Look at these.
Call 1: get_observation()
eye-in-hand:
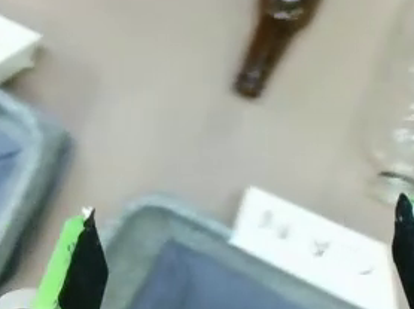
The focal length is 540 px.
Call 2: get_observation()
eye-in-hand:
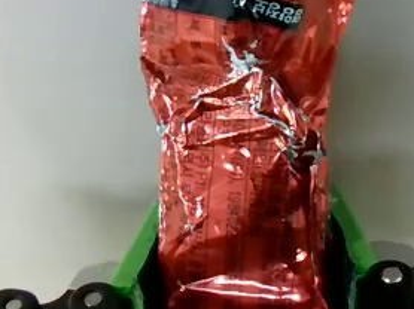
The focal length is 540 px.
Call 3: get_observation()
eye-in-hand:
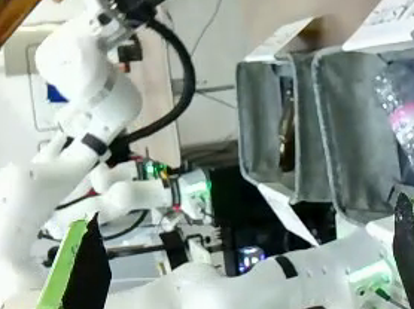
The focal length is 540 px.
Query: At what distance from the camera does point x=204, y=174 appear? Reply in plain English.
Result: The range from the camera to point x=204, y=174 is 1695mm.
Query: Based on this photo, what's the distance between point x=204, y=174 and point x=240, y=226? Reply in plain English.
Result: Measured in 3D, the distance from point x=204, y=174 to point x=240, y=226 is 211mm.
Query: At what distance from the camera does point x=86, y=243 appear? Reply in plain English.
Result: Point x=86, y=243 has a depth from the camera of 135mm.
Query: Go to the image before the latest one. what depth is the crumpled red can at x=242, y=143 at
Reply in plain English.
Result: The photo places the crumpled red can at x=242, y=143 at a depth of 113mm.
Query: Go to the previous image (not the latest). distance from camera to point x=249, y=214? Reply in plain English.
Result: The camera is separated from point x=249, y=214 by 116mm.
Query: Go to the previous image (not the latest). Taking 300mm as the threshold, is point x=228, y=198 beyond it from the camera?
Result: No.
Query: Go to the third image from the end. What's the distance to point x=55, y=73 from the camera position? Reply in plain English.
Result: The photo places point x=55, y=73 at a depth of 425mm.
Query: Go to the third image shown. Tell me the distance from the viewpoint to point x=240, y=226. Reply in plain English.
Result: Looking through the camera, point x=240, y=226 is about 1742mm away.
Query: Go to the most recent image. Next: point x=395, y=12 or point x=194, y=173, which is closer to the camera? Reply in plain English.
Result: Out of point x=395, y=12 and point x=194, y=173, closest to the camera is point x=395, y=12.
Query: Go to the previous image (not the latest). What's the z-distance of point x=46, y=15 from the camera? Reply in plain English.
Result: The camera's distance to point x=46, y=15 comes out to 138mm.
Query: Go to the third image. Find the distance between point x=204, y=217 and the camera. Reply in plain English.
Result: The estimated depth of point x=204, y=217 from the camera is 1736mm.
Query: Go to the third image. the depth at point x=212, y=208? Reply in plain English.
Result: Point x=212, y=208 sits 1710mm from the camera.
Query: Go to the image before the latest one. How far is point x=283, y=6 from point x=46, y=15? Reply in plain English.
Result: Straight-line distance, point x=283, y=6 to point x=46, y=15: 68mm.
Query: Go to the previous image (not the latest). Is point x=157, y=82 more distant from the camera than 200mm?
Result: No.
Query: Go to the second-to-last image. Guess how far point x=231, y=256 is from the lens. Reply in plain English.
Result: Looking through the camera, point x=231, y=256 is about 119mm away.
